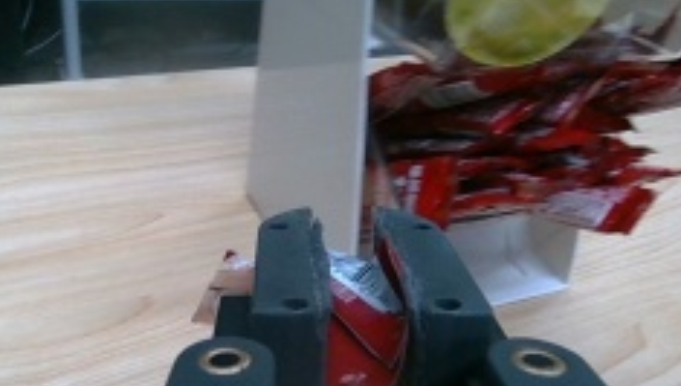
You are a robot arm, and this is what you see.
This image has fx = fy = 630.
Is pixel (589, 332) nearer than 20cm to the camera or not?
no

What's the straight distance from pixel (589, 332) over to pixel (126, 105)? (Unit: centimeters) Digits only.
31.7

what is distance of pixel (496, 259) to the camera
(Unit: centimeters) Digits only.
35.1

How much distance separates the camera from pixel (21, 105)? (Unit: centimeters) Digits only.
40.0

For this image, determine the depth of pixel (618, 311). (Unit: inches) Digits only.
13.3

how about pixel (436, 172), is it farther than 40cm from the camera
no

